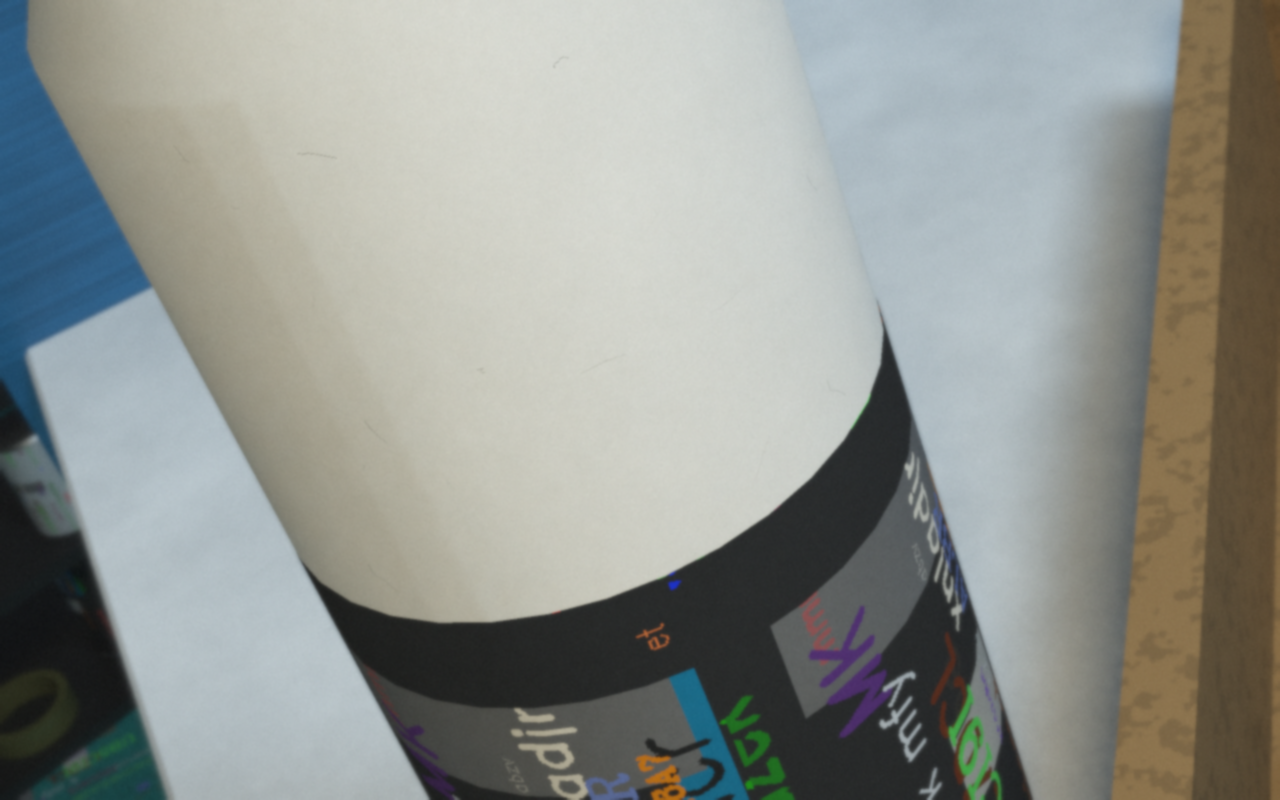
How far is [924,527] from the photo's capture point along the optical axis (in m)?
0.304

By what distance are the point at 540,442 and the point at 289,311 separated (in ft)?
0.107

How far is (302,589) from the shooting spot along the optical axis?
56.0 centimetres

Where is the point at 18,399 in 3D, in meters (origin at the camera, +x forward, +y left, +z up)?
(0.718, 0.203, 0.000)

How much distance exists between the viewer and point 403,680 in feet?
0.960

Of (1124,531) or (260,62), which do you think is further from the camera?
(1124,531)

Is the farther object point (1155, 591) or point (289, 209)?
point (1155, 591)

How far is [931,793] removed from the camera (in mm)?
312

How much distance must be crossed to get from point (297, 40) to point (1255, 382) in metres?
0.282

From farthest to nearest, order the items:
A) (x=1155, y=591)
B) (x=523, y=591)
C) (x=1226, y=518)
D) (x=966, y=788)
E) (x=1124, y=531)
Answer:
(x=1124, y=531) → (x=1226, y=518) → (x=1155, y=591) → (x=966, y=788) → (x=523, y=591)

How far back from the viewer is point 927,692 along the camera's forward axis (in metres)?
0.306

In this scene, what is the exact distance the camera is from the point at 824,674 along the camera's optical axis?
28.9cm

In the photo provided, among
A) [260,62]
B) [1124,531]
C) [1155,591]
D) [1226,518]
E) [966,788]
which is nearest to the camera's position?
[260,62]

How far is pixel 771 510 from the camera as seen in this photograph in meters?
0.274

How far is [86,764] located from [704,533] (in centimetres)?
189.3

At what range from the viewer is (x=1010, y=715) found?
0.449 m

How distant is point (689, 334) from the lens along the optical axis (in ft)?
0.843

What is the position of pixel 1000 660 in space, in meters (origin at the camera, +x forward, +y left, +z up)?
(0.462, -0.076, -0.055)

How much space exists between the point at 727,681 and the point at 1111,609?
0.663ft

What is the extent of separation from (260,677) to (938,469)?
172mm

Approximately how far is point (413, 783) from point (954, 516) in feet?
0.448

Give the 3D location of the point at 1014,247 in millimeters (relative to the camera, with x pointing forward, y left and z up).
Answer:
(580, -99, 40)
